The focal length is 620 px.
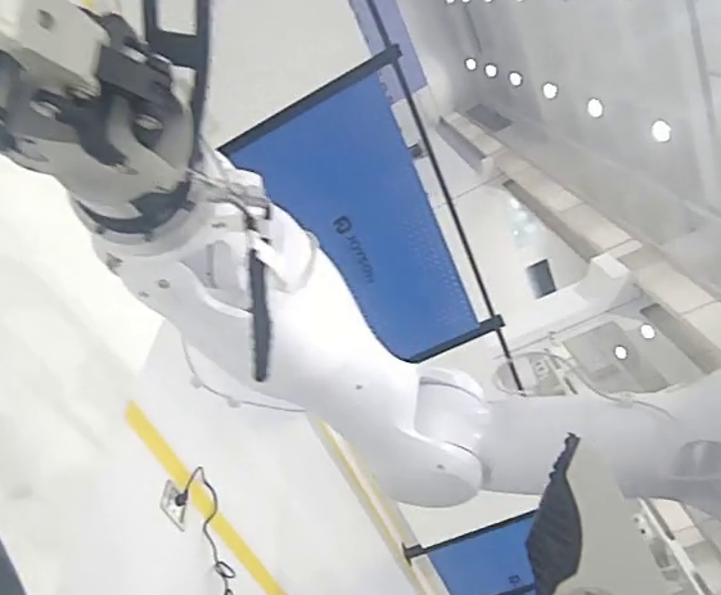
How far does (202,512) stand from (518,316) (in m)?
5.841

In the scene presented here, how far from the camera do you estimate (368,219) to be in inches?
124.78

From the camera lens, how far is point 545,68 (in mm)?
8186

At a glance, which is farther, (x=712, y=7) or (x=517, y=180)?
(x=517, y=180)

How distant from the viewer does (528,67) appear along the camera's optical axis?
330.57 inches

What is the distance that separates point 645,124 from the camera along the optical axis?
704.6cm

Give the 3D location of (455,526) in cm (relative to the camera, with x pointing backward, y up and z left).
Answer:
(-412.3, -155.5, -66.9)

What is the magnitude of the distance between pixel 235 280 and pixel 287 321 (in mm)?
52

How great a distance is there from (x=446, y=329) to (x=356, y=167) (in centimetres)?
99.0

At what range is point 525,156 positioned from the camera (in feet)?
27.275

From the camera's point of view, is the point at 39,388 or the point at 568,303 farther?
the point at 568,303

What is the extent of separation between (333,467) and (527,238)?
4.737 m

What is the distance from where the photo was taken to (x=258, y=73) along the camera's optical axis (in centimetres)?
287.7

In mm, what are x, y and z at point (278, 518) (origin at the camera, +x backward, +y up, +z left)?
(-2431, -906, 332)

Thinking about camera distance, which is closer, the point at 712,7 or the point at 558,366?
the point at 712,7

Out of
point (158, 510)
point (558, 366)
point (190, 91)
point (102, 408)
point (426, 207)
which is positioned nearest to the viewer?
point (190, 91)

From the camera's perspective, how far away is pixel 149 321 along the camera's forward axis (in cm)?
65.6

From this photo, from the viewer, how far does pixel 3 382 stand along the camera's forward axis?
377mm

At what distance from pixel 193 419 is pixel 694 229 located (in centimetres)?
630.4

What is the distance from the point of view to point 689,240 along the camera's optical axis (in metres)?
6.893

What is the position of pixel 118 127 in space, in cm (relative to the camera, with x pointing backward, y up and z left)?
(-22.2, 6.0, 8.5)

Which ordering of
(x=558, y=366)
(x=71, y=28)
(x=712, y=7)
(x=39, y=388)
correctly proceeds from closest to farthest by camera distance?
(x=71, y=28) → (x=39, y=388) → (x=712, y=7) → (x=558, y=366)

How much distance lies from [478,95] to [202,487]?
7966 millimetres
